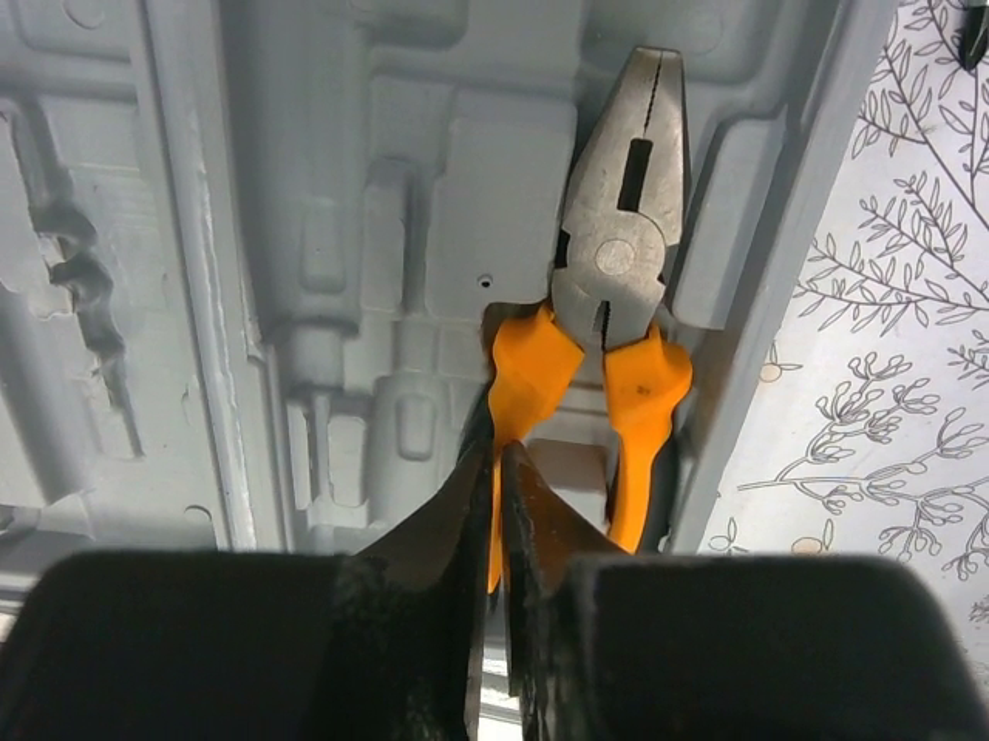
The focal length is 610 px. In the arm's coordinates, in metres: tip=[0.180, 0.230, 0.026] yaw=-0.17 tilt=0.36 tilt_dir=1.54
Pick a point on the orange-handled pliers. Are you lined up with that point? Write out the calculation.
Orange-handled pliers: pixel (626, 189)
Where the gripper would land: (497, 452)
Error right in the picture ≈ 0.026 m
Error up in the picture ≈ 0.063 m
Picture right, in the arm's axes = (cos(yaw), sin(yaw)) = (cos(-0.17), sin(-0.17)) = (0.986, -0.169)
Picture up, in the arm's axes = (-sin(yaw), cos(yaw)) = (0.169, 0.986)
Move = error right × picture right + error up × picture up = 0.026 × (0.986, -0.169) + 0.063 × (0.169, 0.986) = (0.036, 0.058) m
Target = tip + move = (0.180, 0.230) + (0.036, 0.058) = (0.216, 0.288) m
Distance to move = √(0.036² + 0.058²) = 0.068 m
Lined up (within 0.02 m)? 0.068 ≥ 0.02, so no
